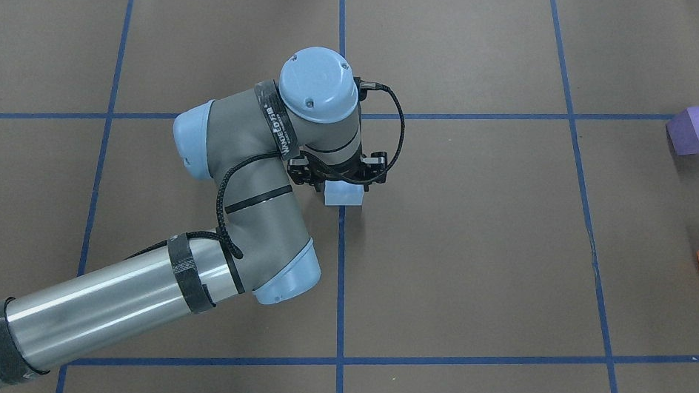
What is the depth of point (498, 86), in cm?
92.8
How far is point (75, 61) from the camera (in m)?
0.93
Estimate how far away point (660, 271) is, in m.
0.81
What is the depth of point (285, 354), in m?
0.76
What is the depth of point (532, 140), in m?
0.89
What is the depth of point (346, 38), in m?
0.96
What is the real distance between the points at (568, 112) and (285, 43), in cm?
51.9
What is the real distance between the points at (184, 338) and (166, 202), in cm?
21.8
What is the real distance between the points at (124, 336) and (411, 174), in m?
0.51
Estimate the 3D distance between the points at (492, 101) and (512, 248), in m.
0.26
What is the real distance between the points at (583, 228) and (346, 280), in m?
0.39
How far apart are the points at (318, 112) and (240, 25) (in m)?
0.53
